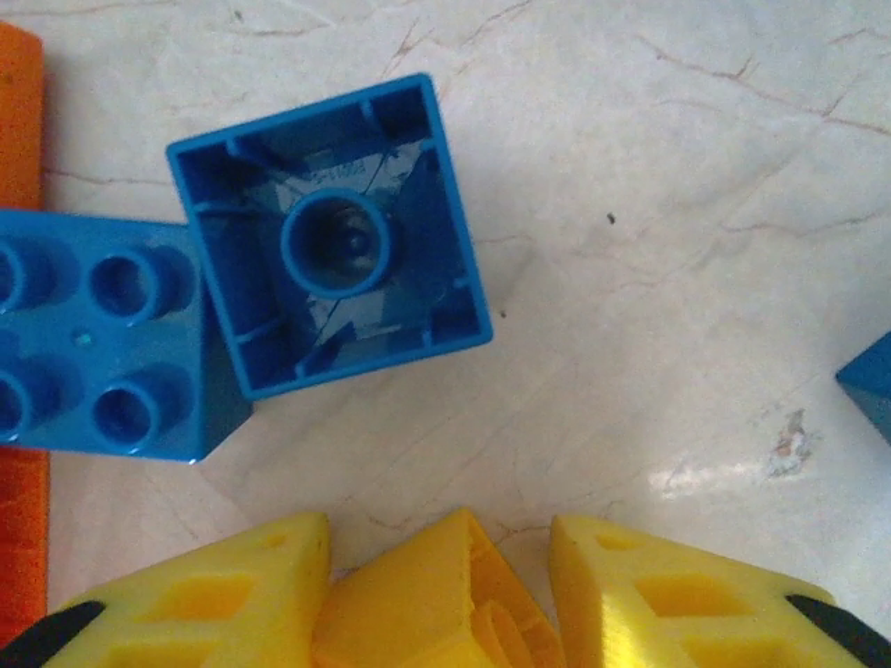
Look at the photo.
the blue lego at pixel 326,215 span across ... 3.1cm
